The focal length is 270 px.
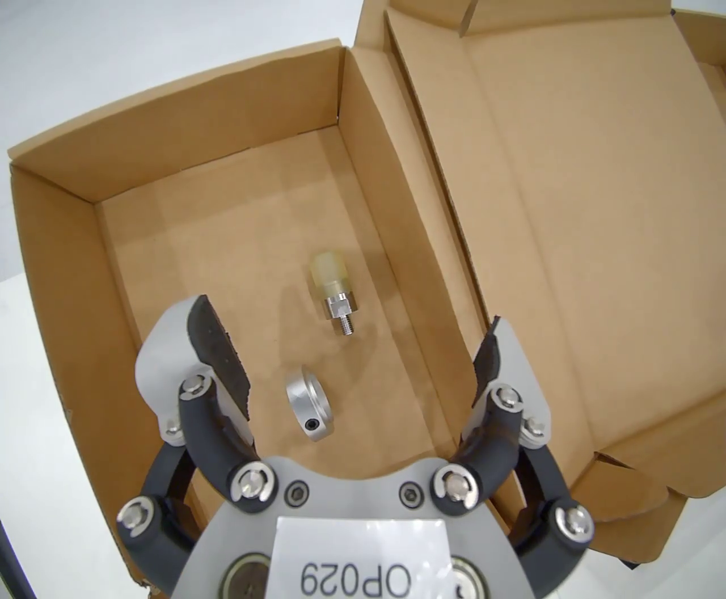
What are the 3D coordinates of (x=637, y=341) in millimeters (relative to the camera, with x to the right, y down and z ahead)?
(193, 25, 172)

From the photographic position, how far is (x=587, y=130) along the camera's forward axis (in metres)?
0.175

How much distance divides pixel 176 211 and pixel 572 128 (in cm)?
29.1

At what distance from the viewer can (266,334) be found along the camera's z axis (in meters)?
0.202

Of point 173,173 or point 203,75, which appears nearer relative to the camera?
point 203,75

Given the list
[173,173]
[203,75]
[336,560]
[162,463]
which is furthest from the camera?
[173,173]

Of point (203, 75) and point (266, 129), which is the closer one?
point (203, 75)

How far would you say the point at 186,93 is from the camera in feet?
0.476

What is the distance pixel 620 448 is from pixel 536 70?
26.8 cm

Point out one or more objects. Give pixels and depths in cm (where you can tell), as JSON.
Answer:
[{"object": "silver metal ring", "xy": [309, 410]}, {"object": "small metal fitting", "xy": [333, 292], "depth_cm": 19.0}]

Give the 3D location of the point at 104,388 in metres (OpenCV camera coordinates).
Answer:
(-0.154, 0.051, 0.158)

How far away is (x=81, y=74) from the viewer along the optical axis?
0.194 m

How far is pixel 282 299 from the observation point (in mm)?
205

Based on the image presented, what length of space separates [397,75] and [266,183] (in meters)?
0.115

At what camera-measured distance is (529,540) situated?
0.062 meters

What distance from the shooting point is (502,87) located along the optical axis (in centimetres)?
17.5

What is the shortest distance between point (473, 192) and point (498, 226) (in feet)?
0.083

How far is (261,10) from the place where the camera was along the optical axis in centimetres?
21.1
